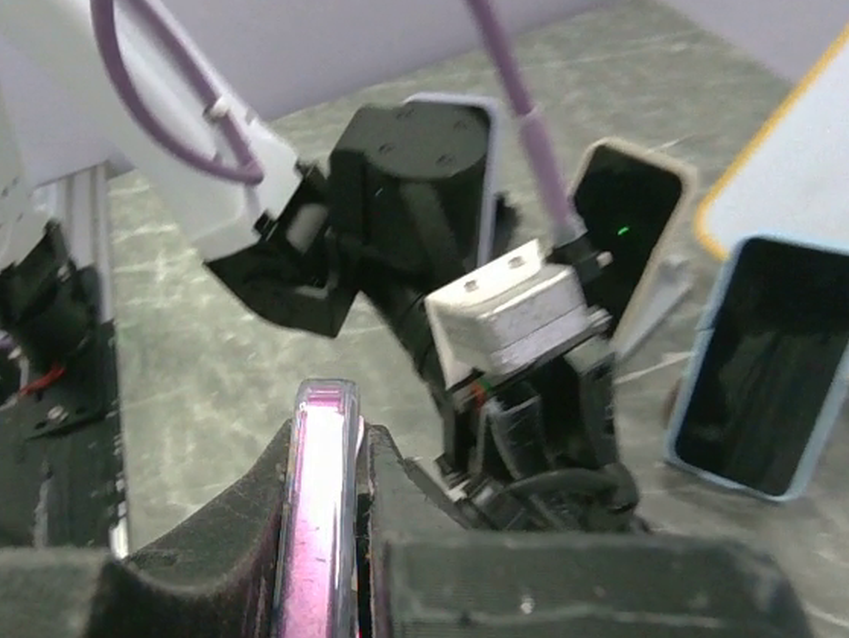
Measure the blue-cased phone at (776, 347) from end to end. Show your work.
Real span ≈ 15.0 cm
Edge pixels: (727, 486), (814, 241)
Span in pixels = √((814 - 727)² + (486 - 241)²) = 260 px
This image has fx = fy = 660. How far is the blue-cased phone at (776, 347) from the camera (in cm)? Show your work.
Depth = focal length · real span / span in pixels = 660 · 15.0 / 260 = 38.1 cm
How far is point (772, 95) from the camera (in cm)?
64.5
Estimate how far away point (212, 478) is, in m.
0.494
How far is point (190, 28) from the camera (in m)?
0.710
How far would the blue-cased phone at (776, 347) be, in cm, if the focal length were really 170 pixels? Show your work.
Depth = focal length · real span / span in pixels = 170 · 15.0 / 260 = 9.8 cm
